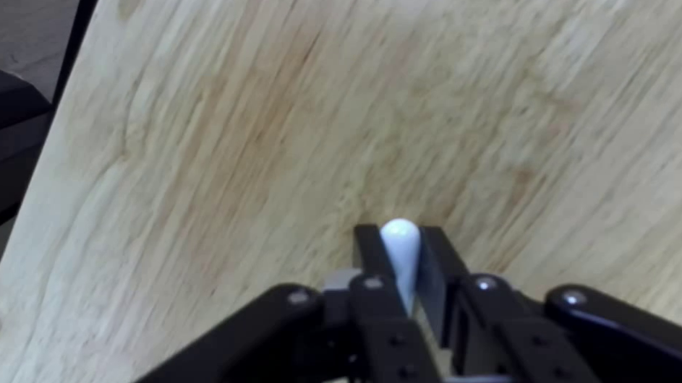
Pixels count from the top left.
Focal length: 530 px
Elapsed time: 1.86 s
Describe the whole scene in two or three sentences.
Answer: A light surface with brown wood grain fills most of the view, and its edge runs down the left side with dark shapes beyond it. At the bottom, a black gripper with visible screws has its jaws closed around a narrow whitish object with a rounded tip.
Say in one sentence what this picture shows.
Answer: A black gripper holds a slim, pale object with a rounded end over a light wood-grain surface.
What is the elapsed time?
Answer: The elapsed time is 1.86 s.
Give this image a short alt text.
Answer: Black gripper holding a pale, round-tipped object
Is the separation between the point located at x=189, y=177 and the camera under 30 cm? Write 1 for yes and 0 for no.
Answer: 1
